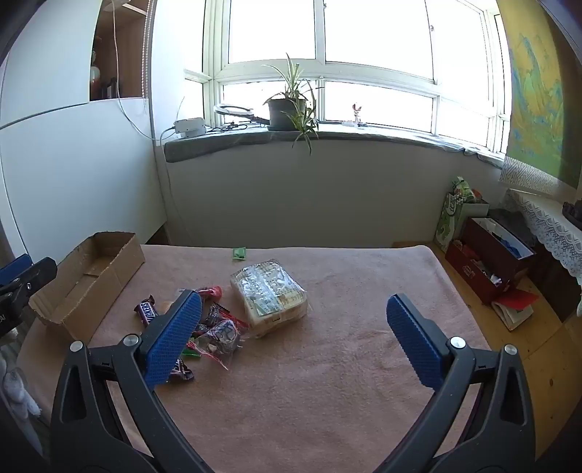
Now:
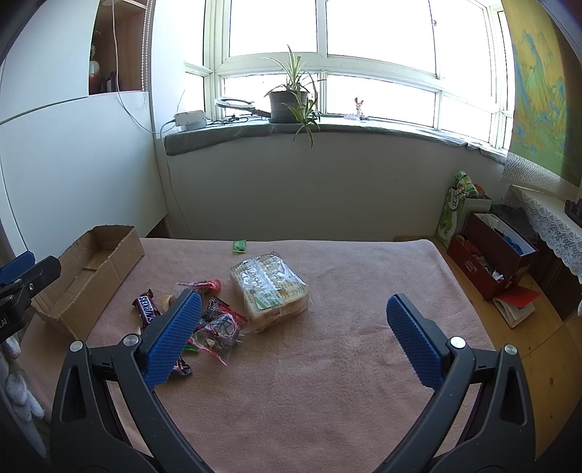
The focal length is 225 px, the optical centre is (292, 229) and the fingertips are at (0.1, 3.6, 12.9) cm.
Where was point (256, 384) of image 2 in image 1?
[257, 387]
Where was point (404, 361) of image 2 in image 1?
[401, 365]
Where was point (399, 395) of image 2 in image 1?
[396, 398]
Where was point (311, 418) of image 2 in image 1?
[311, 421]
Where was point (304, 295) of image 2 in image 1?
[303, 302]
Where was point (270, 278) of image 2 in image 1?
[269, 285]
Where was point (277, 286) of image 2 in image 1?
[277, 293]
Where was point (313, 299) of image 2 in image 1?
[312, 305]
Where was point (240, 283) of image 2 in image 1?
[240, 290]
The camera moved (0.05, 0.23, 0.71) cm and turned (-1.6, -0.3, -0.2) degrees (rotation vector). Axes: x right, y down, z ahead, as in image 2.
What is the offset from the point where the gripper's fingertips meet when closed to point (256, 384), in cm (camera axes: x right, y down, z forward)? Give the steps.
In image 1: (257, 387)
Lens distortion: too large to triangulate
Depth ≈ 19.5 cm
Right of the camera ≈ -3.8 cm
Down from the camera ≈ 16.3 cm
From the fingertips = (right, down, depth) - fingertips = (-3.8, 16.3, 19.5) - (0.1, 3.6, 12.9) = (-3.9, 12.7, 6.6) cm
Would the fingertips close on that exact spot? no
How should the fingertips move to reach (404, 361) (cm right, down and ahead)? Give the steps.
In image 1: (401, 365)
Lens distortion: too large to triangulate
Depth ≈ 20.2 cm
Right of the camera ≈ 13.0 cm
Down from the camera ≈ 15.2 cm
From the fingertips = (right, down, depth) - fingertips = (13.0, 15.2, 20.2) - (0.1, 3.6, 12.9) = (12.9, 11.6, 7.3) cm
Would the fingertips close on that exact spot? no
